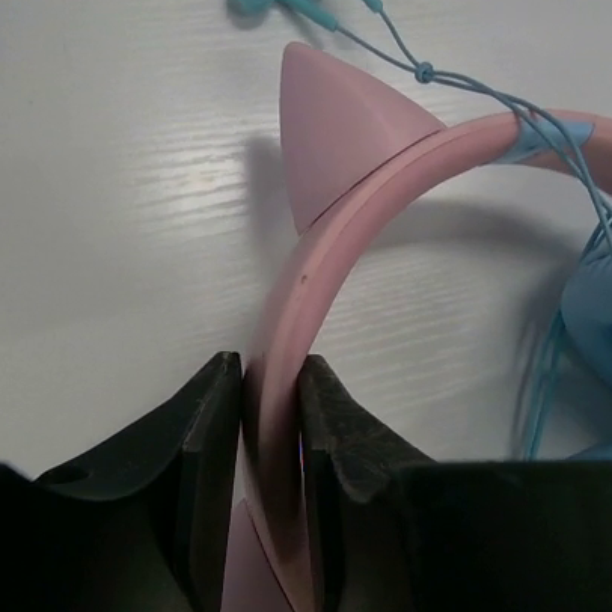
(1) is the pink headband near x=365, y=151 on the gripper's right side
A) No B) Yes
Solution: B
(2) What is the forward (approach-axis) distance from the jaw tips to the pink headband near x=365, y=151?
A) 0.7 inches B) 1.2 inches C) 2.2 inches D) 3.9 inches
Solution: B
